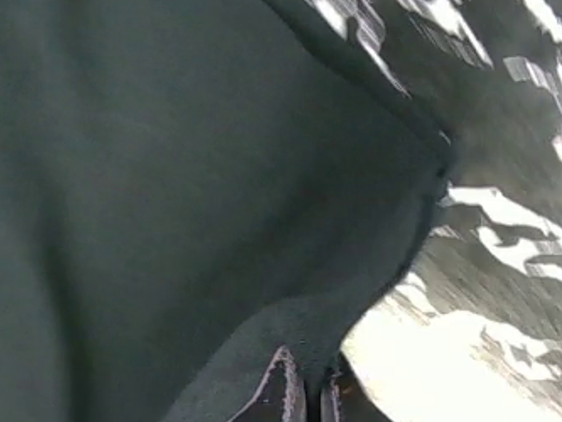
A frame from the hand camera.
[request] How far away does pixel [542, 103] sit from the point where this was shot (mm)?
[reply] 278 millimeters.
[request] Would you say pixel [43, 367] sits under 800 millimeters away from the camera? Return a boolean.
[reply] True
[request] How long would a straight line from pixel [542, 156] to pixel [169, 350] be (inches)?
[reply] 8.8 inches.
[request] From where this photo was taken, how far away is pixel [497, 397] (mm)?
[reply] 313 millimeters.
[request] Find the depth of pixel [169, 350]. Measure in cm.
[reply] 37.4 centimeters.
